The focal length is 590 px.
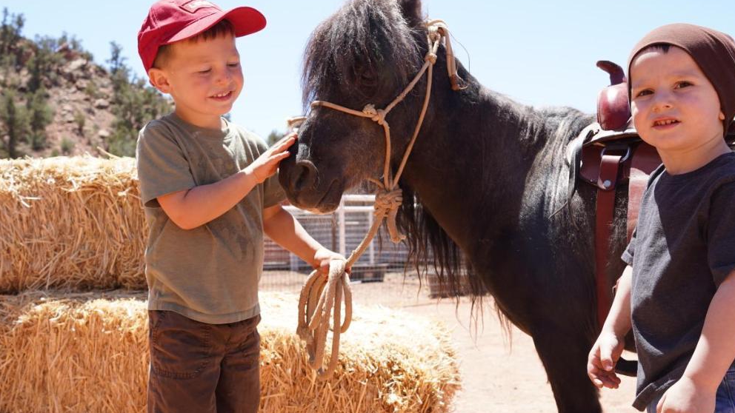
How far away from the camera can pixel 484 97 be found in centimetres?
239

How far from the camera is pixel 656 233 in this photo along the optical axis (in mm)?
1365

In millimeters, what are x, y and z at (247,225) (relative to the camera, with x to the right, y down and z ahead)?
(-414, 65, 2014)

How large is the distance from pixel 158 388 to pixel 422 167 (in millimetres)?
1262

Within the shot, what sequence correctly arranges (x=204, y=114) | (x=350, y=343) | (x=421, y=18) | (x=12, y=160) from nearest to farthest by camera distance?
1. (x=204, y=114)
2. (x=421, y=18)
3. (x=350, y=343)
4. (x=12, y=160)

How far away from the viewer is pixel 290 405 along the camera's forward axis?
3.25 m

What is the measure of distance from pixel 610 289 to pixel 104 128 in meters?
44.0

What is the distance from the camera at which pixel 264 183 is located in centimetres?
221

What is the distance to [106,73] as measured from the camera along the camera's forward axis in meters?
48.8

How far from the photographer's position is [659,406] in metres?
1.23

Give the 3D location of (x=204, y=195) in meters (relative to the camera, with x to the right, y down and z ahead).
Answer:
(-0.50, -0.03, 1.80)

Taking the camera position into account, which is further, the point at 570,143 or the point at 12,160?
the point at 12,160

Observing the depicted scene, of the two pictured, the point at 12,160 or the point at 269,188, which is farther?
the point at 12,160

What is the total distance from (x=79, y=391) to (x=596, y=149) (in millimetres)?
3334

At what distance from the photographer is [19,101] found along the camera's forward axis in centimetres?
3921

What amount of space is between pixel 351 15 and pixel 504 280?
1.14 metres

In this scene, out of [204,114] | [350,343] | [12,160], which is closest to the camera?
[204,114]

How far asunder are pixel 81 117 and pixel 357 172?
41894 mm

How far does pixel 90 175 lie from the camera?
3.94 m

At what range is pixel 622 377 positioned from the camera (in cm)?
510

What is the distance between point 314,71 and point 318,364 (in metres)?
1.09

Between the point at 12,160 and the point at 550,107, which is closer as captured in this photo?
the point at 550,107

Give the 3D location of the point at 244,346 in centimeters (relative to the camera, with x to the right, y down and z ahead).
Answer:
(-42, 48, 200)
